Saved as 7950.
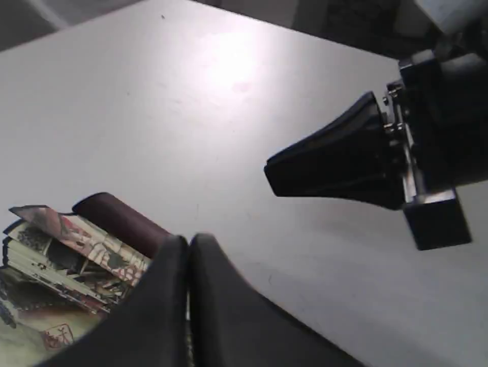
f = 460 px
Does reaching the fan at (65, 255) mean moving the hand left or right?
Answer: Left
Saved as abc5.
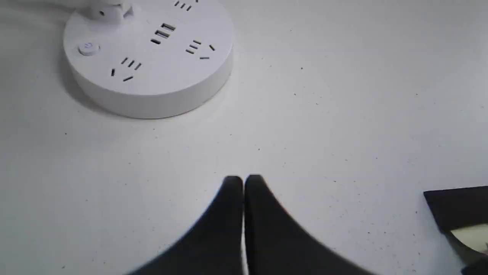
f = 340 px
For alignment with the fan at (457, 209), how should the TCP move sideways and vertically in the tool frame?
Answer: Right 16.7cm, down 8.9cm
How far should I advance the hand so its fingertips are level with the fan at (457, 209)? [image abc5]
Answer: 12.0cm
